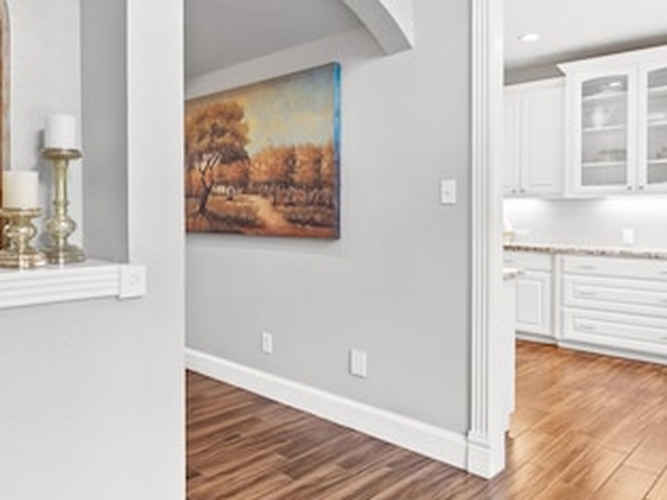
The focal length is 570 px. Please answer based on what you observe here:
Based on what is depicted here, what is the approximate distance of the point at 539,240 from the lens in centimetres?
584

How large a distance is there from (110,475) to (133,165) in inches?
34.9

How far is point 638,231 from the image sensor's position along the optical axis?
5374mm

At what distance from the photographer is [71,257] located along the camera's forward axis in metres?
1.51

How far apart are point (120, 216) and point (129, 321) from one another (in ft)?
1.00

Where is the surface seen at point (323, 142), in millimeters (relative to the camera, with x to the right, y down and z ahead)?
(-81, -592, 3113)

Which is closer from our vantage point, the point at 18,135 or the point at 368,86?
the point at 18,135

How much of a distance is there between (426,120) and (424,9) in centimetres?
50

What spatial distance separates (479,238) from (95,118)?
5.47 feet

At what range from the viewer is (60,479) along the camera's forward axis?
1.44m

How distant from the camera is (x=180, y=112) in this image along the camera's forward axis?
5.46 ft

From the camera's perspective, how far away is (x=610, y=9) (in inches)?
171

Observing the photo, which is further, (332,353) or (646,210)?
(646,210)

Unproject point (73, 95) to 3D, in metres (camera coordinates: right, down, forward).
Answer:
(-0.81, -0.48, 1.61)

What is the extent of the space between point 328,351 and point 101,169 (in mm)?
1890

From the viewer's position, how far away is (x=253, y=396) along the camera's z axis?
11.4 feet

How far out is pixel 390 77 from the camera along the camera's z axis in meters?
2.82

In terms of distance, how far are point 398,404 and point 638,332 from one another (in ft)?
8.68

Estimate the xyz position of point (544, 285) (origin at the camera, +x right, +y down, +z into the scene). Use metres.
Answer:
(1.63, 0.27, 5.18)

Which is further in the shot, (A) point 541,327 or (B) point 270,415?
(A) point 541,327

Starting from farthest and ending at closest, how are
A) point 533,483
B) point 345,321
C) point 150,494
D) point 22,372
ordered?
1. point 345,321
2. point 533,483
3. point 150,494
4. point 22,372

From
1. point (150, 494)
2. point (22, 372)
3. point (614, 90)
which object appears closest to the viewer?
point (22, 372)

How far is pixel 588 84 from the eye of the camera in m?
5.22
